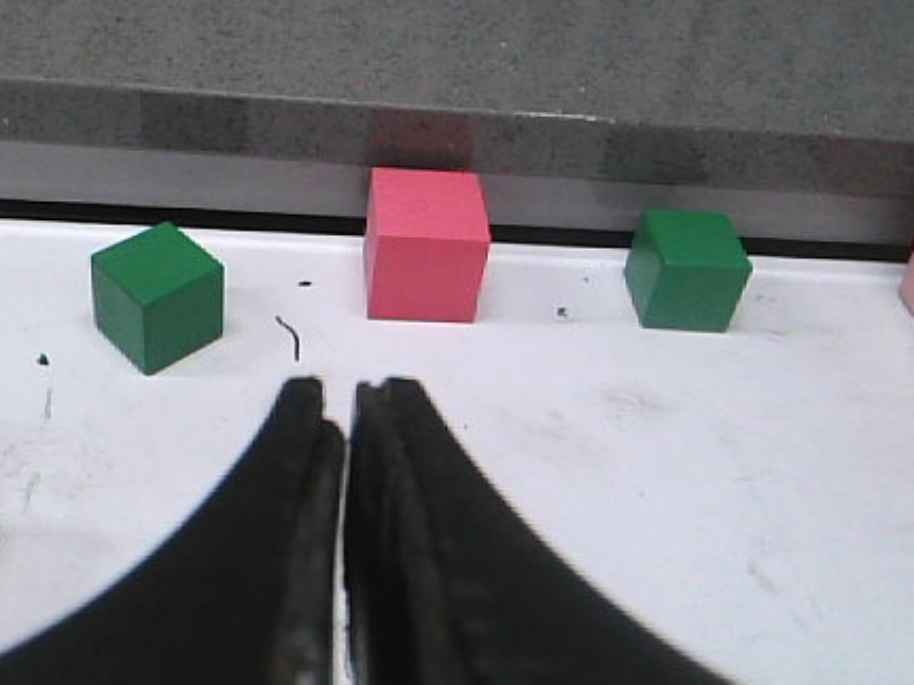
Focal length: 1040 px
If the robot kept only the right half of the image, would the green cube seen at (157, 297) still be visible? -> no
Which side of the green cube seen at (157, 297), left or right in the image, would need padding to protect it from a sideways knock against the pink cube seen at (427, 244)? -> right
